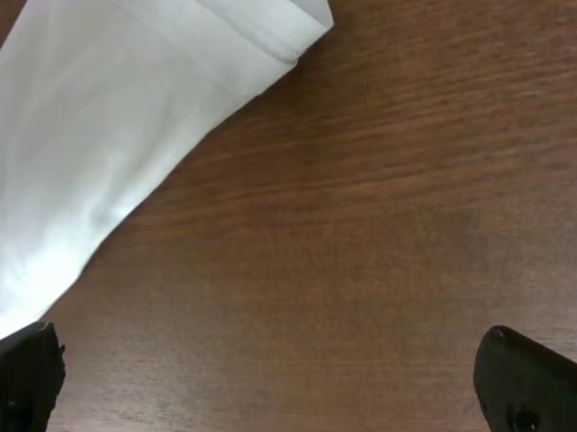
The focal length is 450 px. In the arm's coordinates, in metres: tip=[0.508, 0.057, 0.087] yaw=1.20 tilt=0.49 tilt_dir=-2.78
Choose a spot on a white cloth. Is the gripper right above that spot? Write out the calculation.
White cloth: at (167, 22)
Going straight down, the gripper lands at: (346, 253)
Error right in the picture ≈ -0.078 m
Error up in the picture ≈ 0.098 m
Picture right, in the arm's axes = (cos(yaw), sin(yaw)) = (cos(1.20), sin(1.20)) = (0.362, 0.932)
Picture up, in the arm's axes = (-sin(yaw), cos(yaw)) = (-0.932, 0.362)
Move = error right · picture right + error up · picture up = -0.078 · (0.362, 0.932) + 0.098 · (-0.932, 0.362) = (-0.120, -0.037) m
New position = tip + move = (0.508, 0.057) + (-0.120, -0.037) = (0.388, 0.020) m
Distance to move = √((-0.120)² + (-0.037)²) = 0.126 m
Lined up (within 0.02 m)? 0.126 ≥ 0.02, so no
